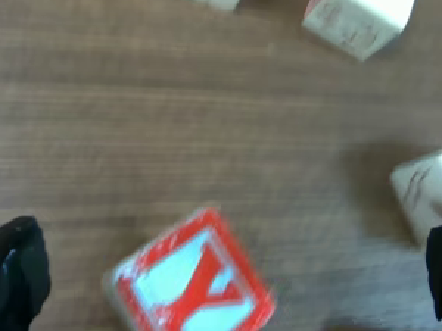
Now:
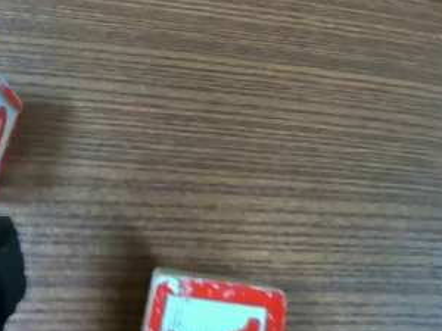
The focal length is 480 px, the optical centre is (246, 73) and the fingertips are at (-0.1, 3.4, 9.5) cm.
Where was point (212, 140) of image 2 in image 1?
[21, 177]
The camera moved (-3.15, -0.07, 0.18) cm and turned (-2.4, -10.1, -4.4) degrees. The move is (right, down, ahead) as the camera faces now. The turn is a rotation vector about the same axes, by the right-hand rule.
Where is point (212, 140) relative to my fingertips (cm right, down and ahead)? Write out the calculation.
Same point in image 1: (21, 177)
Lens distortion: small
Without the rotation = (21, 177) rotated by (2.4, 10.1, 4.4) degrees = (113, 137)
Parallax in x = 113 - 212 = -99 px
Pixels from centre = 113 - 246 = -133 px
Depth = (focal length * move right - pixels from centre * move ahead) / parallax = (480 * (-3.15) - (-133) * 0.18) / (-99) = (-1512 - (-23.94)) / (-99) = -1488.06 / (-99) = 15.0 cm
Right of the camera = (x - centre x) * depth / focal length = (212 - 246) * 15.0 / 480 = -1.1 cm
Down from the camera = (y - centre y) * depth / focal length = (140 - 73) * 15.0 / 480 = 2.1 cm
From the fingertips = (right, down, depth) - fingertips = (-1.1, 2.1, 15.0) - (-0.1, 3.4, 9.5) = (-1.0, -1.3, 5.5) cm
Between the fingers? no
